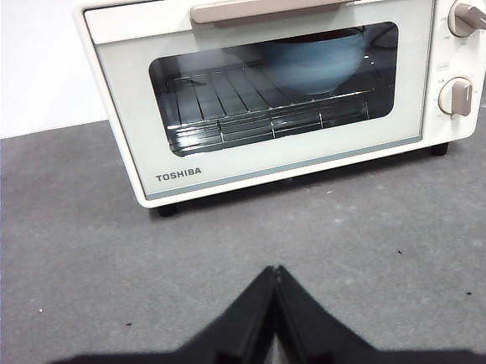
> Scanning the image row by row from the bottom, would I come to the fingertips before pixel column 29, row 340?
no
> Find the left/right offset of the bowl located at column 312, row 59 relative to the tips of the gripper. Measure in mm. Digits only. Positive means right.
+33
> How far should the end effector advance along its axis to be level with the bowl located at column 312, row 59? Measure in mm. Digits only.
259
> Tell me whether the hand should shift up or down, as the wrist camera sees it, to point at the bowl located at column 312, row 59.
up
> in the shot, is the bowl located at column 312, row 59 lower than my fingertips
no
